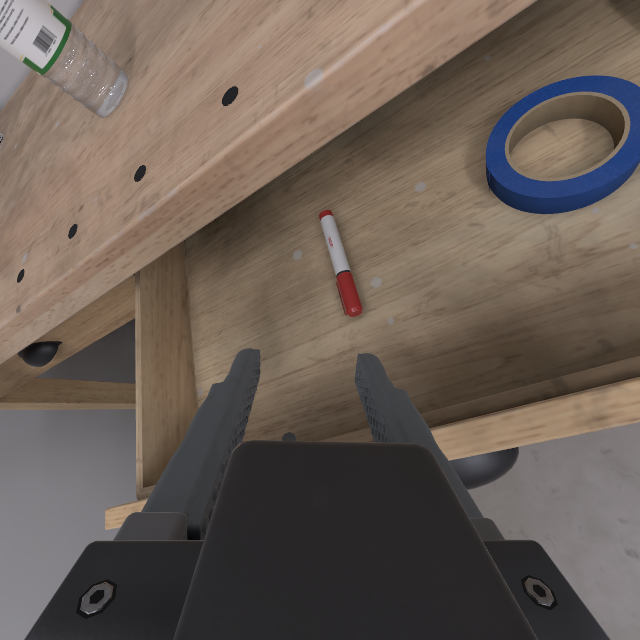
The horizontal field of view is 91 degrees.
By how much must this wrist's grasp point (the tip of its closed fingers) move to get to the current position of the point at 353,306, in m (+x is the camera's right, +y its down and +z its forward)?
(0.041, -0.038, 0.153)

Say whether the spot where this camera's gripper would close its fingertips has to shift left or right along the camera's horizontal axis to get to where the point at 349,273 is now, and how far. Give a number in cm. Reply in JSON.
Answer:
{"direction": "right", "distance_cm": 3.8}

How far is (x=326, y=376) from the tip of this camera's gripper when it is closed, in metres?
0.173

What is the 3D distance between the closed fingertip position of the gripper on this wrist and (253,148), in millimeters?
191

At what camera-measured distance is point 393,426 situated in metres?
0.106

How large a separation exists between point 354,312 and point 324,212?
0.433 ft

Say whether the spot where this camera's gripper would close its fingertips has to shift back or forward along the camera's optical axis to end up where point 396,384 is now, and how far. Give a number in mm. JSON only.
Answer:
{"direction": "forward", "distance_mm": 132}

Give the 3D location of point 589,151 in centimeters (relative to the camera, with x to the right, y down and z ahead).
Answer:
(23.2, -14.5, 26.7)

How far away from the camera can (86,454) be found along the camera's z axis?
1.078m

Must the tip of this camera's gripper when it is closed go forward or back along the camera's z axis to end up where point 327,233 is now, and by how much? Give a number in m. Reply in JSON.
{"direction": "forward", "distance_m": 0.193}

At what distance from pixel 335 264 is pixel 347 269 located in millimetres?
15

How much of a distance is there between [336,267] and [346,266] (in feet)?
0.036

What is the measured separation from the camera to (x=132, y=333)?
55.19 inches

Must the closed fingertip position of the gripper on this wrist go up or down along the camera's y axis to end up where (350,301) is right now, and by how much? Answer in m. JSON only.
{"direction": "up", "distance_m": 0.044}

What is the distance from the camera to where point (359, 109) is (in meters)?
0.243

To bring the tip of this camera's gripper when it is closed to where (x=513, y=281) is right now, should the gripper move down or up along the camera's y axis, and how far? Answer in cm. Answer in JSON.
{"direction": "up", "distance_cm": 5.8}

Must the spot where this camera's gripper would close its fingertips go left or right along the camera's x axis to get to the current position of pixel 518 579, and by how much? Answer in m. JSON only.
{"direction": "right", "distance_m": 0.039}

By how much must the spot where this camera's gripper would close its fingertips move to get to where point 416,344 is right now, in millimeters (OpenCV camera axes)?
(99, -1, 132)

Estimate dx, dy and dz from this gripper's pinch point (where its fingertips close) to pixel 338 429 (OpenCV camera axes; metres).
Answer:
(0.025, 0.087, 0.149)

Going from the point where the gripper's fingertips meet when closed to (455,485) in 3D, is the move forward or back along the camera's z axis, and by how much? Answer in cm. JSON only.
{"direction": "back", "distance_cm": 8.4}
